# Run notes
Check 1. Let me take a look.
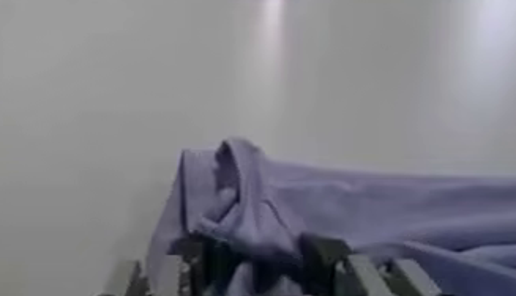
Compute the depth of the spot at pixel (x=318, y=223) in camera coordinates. roughly 26 centimetres
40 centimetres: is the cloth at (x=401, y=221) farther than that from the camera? no
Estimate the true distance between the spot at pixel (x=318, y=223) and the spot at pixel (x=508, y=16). roughly 36 centimetres
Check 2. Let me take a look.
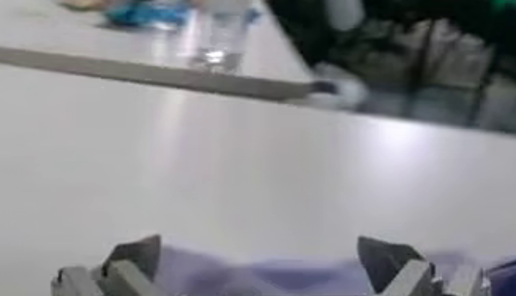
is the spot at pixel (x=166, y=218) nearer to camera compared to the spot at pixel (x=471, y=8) yes
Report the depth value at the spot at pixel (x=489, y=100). roughly 360 centimetres
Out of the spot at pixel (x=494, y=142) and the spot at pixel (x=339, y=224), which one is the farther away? the spot at pixel (x=494, y=142)
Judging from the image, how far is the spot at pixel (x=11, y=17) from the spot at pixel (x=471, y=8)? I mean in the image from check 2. roughly 252 centimetres
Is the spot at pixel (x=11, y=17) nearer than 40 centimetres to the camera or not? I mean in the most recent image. no
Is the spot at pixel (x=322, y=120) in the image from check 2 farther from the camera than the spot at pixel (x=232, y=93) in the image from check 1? yes
